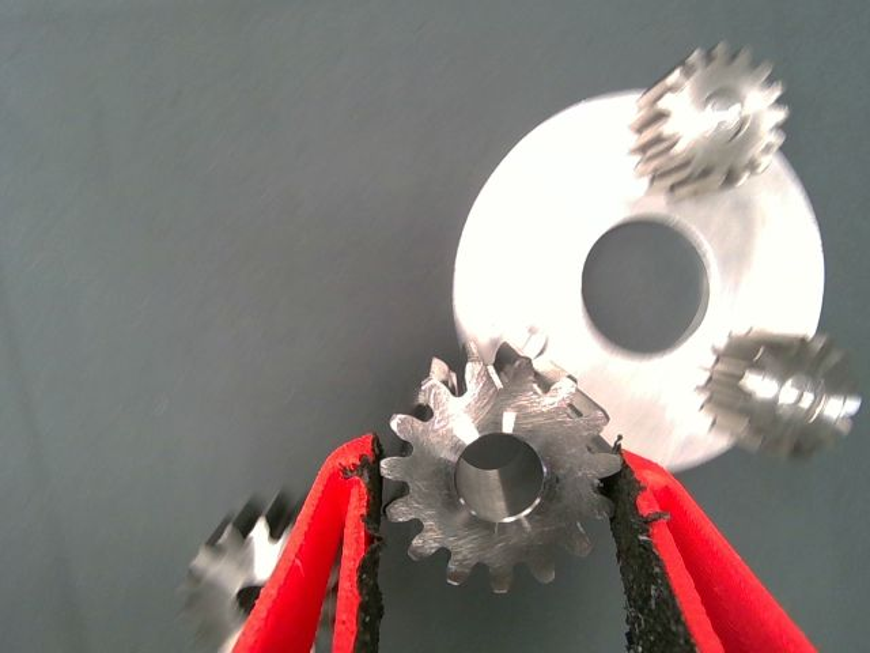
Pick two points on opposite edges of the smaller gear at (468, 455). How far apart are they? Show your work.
Real size ~ 3.6 cm
Edge pixels: (397, 415), (581, 520)
Size in the image = sqrt((581 - 397)**2 + (520 - 415)**2) = 212 px
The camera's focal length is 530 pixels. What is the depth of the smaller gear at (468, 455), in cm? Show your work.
Depth = focal length * real size / size in the image = 530 * 3.6 / 212 = 9.0 cm
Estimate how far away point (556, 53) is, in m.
0.19
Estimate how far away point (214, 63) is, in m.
0.18
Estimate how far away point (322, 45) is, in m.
0.18
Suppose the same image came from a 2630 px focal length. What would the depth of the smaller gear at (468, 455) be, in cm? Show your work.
Depth = focal length * real size / size in the image = 2630 * 3.6 / 212 = 44.7 cm
